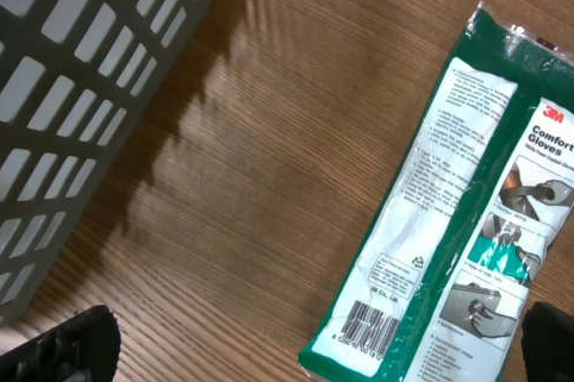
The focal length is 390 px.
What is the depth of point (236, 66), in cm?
29.2
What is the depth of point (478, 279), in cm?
27.8
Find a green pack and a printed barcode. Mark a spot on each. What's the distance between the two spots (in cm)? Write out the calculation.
Green pack: pixel (409, 344), depth: about 27.1 cm
Printed barcode: pixel (369, 327), depth: about 27.0 cm
Offset in the image plane: about 3.1 cm
Depth offset = 27.1 - 27.0 = 0.1 cm
Straight-line distance = sqrt(offset in the image plane^2 + depth offset^2) = sqrt(3.1^2 + 0.1^2) = 3.1 cm
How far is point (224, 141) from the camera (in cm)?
28.9
